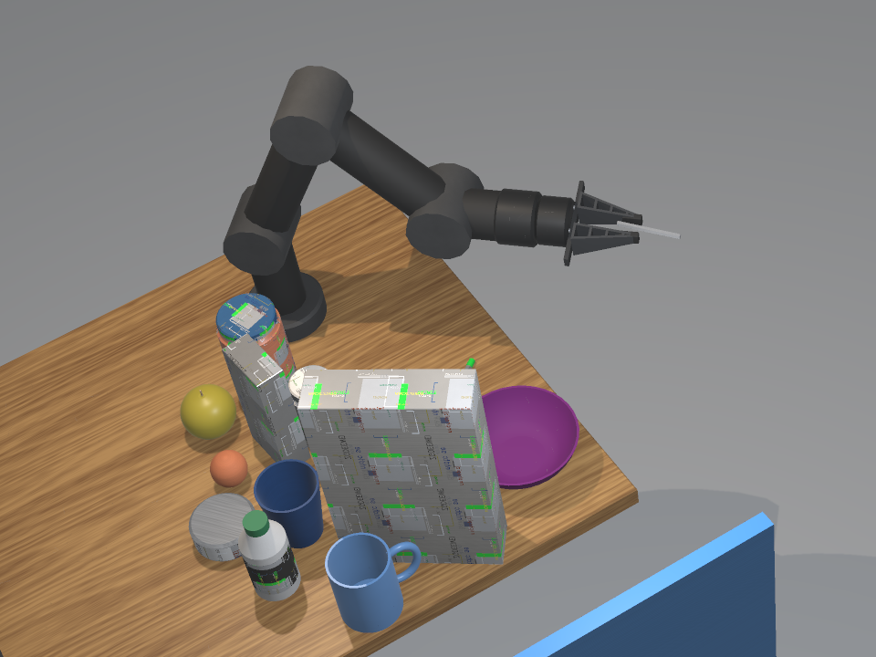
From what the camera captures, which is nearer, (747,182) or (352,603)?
(352,603)

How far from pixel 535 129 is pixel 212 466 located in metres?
1.861

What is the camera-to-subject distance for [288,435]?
2.363 metres

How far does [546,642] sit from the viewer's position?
1920 millimetres

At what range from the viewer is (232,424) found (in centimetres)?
244.2

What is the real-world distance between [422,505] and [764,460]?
1.357m

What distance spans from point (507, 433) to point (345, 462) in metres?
0.314

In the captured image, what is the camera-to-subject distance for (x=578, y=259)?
12.450ft

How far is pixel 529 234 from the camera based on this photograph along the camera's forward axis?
7.589 ft

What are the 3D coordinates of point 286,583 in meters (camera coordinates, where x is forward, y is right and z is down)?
(2.260, -0.181, 0.306)

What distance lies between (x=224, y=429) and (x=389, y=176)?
0.405 m

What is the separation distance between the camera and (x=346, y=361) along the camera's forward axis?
251.6cm

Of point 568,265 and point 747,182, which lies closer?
point 568,265

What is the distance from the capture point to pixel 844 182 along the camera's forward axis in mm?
3831

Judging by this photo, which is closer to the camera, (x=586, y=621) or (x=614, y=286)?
(x=586, y=621)

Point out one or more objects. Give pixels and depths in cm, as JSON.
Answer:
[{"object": "can", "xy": [219, 526], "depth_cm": 232.1}, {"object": "cup", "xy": [292, 500], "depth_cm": 234.2}]

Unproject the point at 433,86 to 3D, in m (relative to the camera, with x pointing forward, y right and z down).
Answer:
(4.207, -0.009, -0.542)

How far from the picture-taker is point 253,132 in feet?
13.751
